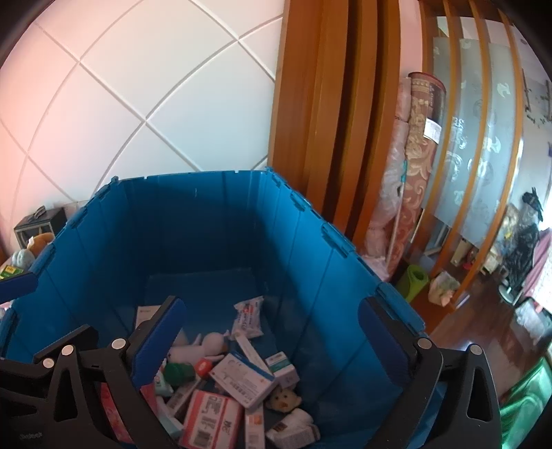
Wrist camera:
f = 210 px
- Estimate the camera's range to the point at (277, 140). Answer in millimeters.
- Approximately 628 mm.
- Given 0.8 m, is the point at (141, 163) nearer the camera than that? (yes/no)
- yes
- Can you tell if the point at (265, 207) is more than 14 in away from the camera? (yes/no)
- yes
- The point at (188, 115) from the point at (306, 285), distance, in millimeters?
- Just about 638 mm.
